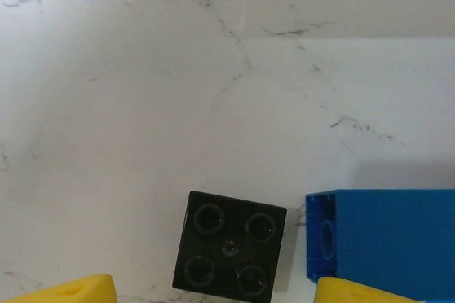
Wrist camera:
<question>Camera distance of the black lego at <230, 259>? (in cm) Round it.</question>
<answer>10</answer>
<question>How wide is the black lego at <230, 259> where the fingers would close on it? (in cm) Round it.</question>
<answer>3</answer>
